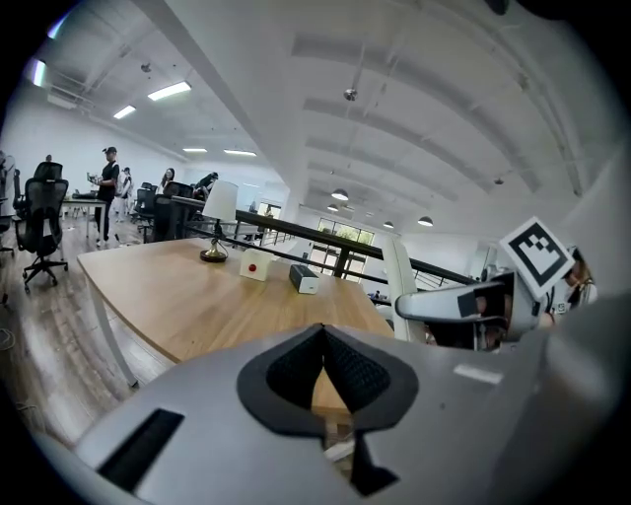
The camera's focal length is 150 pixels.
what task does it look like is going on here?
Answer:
It looks like a tabletop manipulation task with the small objects on the table, though nothing is clearly being grasped yet.
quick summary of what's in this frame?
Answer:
A fisheye view past a grey gripper of a wooden table in a bright open office, with a lamp and a couple of small box-like objects on the table and people and office chairs in the background.
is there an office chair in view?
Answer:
Yes, there's a black office chair on the left.
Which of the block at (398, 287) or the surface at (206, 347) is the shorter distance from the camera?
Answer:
block at (398, 287)
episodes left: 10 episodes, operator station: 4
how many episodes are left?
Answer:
There are 10 episodes left.
